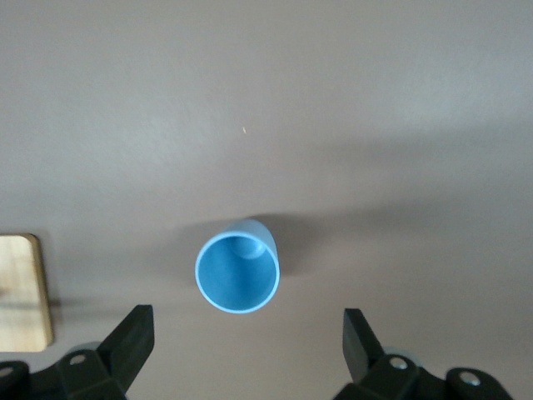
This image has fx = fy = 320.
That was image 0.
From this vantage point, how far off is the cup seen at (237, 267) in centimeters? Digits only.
38.3

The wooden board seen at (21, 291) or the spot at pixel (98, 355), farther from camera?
wooden board seen at (21, 291)

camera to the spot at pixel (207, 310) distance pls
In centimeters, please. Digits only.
42.1

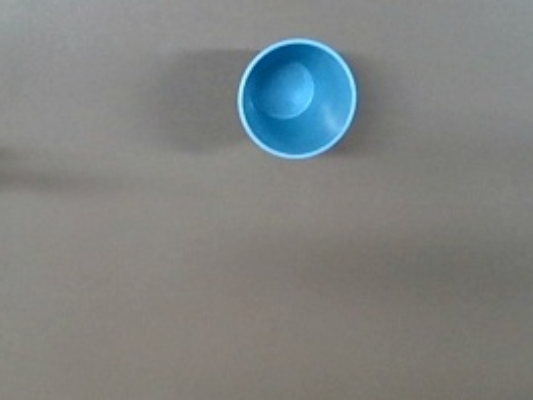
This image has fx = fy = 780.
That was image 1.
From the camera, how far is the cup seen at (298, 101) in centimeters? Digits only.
62.0

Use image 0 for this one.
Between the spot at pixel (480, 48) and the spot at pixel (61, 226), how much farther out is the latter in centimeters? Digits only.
5.4

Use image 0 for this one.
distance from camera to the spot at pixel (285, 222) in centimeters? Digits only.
39.5

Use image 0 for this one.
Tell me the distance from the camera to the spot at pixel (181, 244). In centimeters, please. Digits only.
40.5

